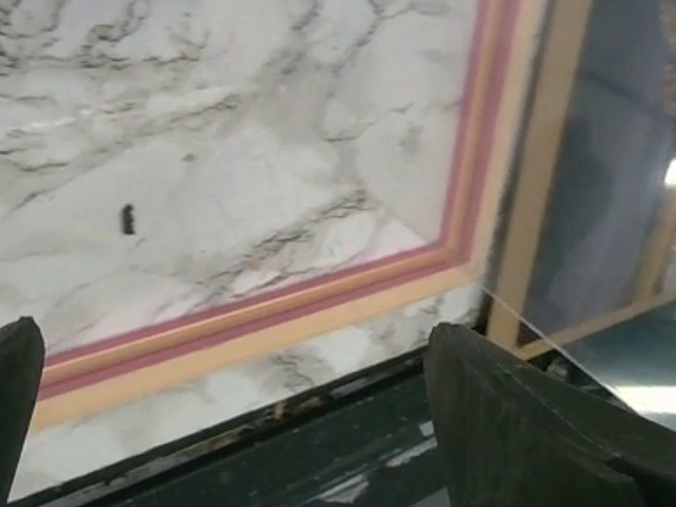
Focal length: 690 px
- the spot at pixel (576, 181) distance to camera: 0.454m
- distance from the spot at pixel (309, 199) to the spot at pixel (496, 102): 0.125m
- distant one of the spot at pixel (376, 155), the spot at pixel (292, 28): The spot at pixel (376, 155)
- measured depth of the spot at pixel (106, 420): 0.310m
- the spot at pixel (309, 199) depth value: 0.333m
- dist the spot at pixel (536, 118) to the spot at pixel (576, 181): 0.070m
- camera-to-spot at pixel (496, 102) distance: 0.385m
